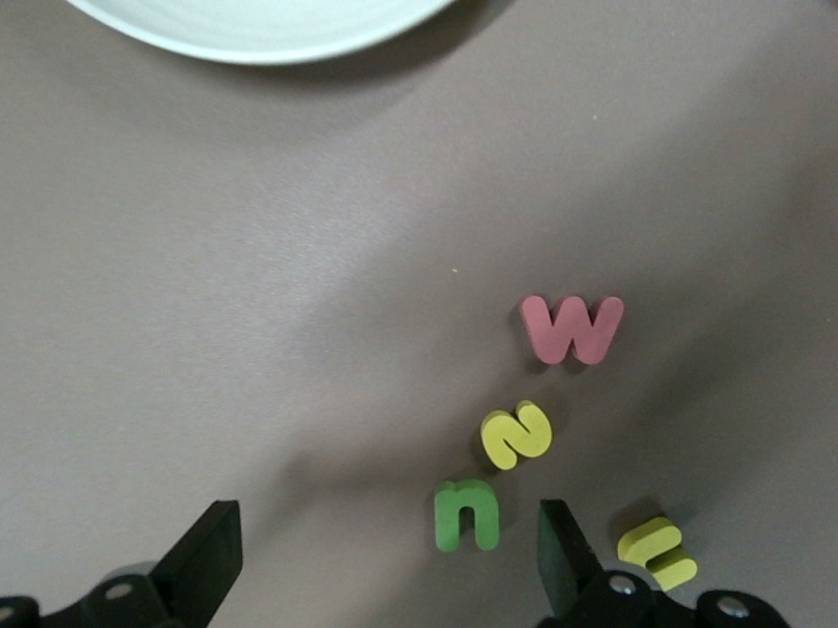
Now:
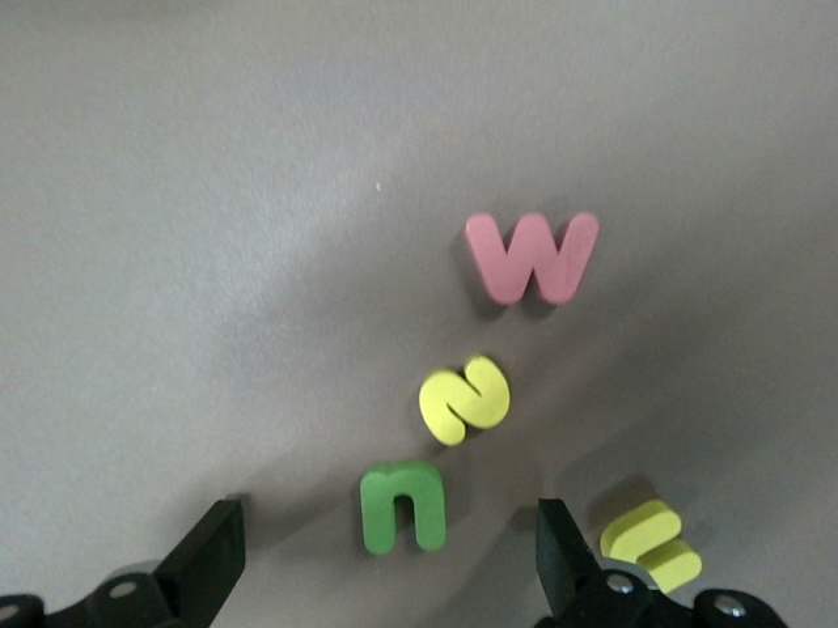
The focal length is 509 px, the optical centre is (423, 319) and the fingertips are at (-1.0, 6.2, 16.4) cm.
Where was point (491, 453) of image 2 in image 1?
[535, 476]
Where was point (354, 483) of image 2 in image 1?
[429, 496]
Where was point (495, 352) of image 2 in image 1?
[541, 400]
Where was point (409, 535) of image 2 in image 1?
[470, 538]
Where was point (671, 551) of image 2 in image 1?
[672, 557]
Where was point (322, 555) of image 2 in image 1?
[404, 551]
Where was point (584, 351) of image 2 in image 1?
[610, 400]
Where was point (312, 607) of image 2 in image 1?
[393, 591]
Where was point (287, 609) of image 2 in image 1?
[373, 592]
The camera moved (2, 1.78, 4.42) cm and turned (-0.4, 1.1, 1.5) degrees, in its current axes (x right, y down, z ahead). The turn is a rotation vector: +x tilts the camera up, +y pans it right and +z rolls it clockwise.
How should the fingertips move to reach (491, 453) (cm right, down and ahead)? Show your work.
Match in image 1: (535, 476)
Lens distortion: small
Corrected for the turn = (535, 476) rotated by (0.4, -1.1, -1.5) degrees = (529, 469)
Parallax in x = 529 - 491 = 38 px
Pixels from centre = 529 - 423 = 106 px
Depth = (focal length × move right - pixels from centre × move ahead) / parallax = (509 × 2 - 106 × 4.42) / 38 = (1018 - 468.52) / 38 = 549.48 / 38 = 14.5 cm
Right of the camera = (x - centre x) × depth / focal length = (491 - 423) × 14.5 / 509 = 1.9 cm
Down from the camera = (y - centre y) × depth / focal length = (453 - 319) × 14.5 / 509 = 3.8 cm
Offset = (right, down, depth) - fingertips = (1.9, 3.8, 14.5) - (-1.0, 6.2, 16.4) = (2.9, -2.4, -1.9) cm
Between the fingers? no
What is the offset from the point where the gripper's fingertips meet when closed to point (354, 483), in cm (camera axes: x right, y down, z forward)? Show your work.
Match in image 1: (429, 496)
Lens distortion: small
Corrected for the turn = (429, 496) rotated by (0.4, -1.1, -1.5) degrees = (424, 492)
Parallax in x = 424 - 354 = 70 px
Pixels from centre = 424 - 423 = 1 px
Depth = (focal length × move right - pixels from centre × move ahead) / parallax = (509 × 2 - 1 × 4.42) / 70 = (1018 - 4.42) / 70 = 1013.58 / 70 = 14.5 cm
Right of the camera = (x - centre x) × depth / focal length = (354 - 423) × 14.5 / 509 = -2.0 cm
Down from the camera = (y - centre y) × depth / focal length = (483 - 319) × 14.5 / 509 = 4.7 cm
Offset = (right, down, depth) - fingertips = (-2.0, 4.7, 14.5) - (-1.0, 6.2, 16.4) = (-1.0, -1.5, -1.9) cm
Between the fingers? maybe
